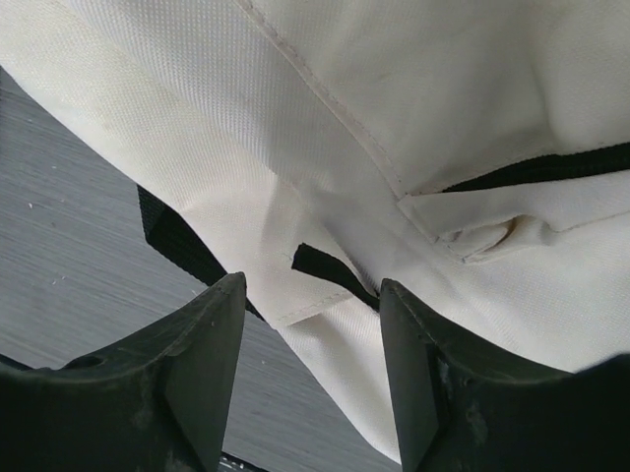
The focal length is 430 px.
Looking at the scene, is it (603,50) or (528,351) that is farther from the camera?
(528,351)

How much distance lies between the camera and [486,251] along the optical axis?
0.14 meters

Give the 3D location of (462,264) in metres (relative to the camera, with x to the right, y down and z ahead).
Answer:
(0.052, 0.010, 0.150)

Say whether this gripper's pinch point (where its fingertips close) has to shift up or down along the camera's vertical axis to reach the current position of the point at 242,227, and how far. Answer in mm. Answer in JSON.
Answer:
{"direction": "up", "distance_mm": 21}

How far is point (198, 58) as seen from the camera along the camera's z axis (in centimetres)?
10.9

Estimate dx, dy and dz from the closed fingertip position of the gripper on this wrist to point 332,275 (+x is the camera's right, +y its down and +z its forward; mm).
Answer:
(8, -2, 12)

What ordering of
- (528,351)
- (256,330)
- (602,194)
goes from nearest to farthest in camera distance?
(602,194)
(528,351)
(256,330)

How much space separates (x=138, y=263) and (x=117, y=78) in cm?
12.7

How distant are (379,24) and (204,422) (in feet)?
0.34

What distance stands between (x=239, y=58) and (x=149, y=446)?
0.09 metres

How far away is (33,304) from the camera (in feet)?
0.93

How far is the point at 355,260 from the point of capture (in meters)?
0.16

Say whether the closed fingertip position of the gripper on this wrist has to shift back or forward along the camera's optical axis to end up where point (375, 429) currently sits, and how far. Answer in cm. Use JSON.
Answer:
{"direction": "forward", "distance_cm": 4.4}

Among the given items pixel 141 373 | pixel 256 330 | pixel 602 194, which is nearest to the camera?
pixel 141 373

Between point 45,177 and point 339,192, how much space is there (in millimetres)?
159

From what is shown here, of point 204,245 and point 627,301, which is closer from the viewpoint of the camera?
point 627,301

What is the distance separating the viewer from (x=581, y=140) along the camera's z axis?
0.11 m

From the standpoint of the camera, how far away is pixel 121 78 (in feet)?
0.41

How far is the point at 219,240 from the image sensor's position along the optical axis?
0.17m

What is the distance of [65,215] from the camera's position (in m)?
0.22

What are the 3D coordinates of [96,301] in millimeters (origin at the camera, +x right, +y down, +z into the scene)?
(-133, 40, 259)

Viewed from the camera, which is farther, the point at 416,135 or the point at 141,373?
the point at 416,135

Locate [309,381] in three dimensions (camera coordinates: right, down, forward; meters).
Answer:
(-0.003, 0.083, 0.243)

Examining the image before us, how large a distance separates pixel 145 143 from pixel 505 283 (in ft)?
0.44

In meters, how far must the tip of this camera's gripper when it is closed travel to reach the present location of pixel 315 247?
0.02

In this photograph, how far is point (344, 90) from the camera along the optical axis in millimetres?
122

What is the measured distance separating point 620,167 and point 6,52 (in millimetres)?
170
